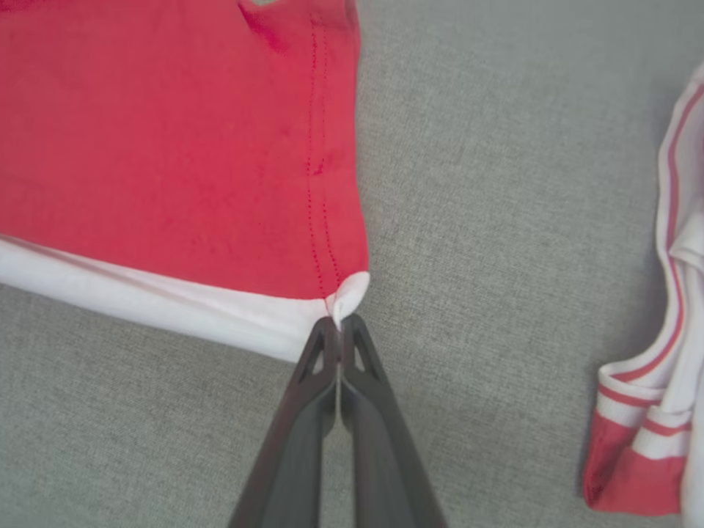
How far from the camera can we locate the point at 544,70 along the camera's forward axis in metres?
0.16

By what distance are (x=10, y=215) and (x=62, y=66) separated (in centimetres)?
6.8

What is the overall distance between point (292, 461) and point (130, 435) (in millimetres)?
109

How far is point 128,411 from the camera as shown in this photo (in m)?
0.13

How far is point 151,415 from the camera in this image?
131mm

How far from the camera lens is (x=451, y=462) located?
0.13 metres

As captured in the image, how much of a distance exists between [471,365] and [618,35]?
16.4 centimetres

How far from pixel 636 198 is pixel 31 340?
0.829 ft

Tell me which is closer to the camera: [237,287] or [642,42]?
[237,287]

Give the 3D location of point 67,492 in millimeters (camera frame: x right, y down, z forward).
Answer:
(-114, 91, 129)

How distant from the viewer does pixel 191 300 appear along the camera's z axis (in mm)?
127

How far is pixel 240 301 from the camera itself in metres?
0.13

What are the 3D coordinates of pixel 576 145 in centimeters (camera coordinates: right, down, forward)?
(9.2, -4.8, 15.4)

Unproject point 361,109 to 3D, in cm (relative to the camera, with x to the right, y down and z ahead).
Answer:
(0.3, -6.3, 15.4)

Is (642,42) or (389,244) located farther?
(642,42)

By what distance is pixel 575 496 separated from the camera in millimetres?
130

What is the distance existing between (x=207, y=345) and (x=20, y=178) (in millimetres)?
103

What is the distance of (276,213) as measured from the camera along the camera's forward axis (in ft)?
0.45

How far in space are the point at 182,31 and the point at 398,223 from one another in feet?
0.39

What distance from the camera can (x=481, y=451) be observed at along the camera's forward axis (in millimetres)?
130
